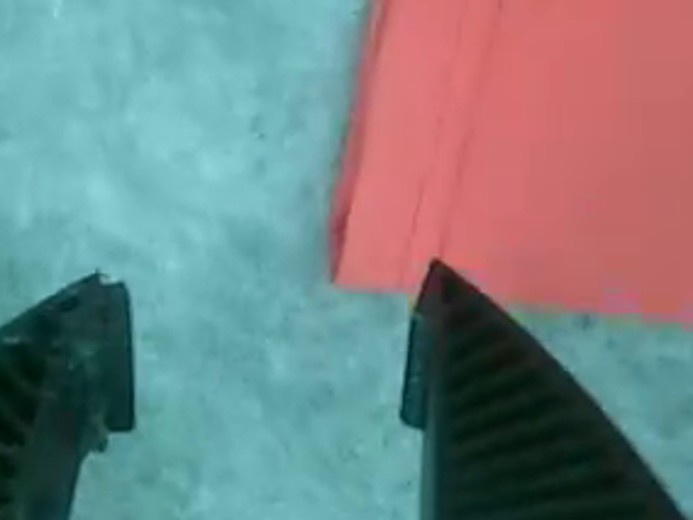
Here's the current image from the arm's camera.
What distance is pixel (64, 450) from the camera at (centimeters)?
Around 11.1 centimeters.
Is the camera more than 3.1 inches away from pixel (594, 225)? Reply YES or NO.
YES
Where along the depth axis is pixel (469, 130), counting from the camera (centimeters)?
It's about 17.6 centimeters away.
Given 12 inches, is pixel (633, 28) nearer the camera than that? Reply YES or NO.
YES
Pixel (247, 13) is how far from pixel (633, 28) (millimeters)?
They're about 58 millimeters apart.
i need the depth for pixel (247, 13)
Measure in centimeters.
16.1 centimeters, roughly.
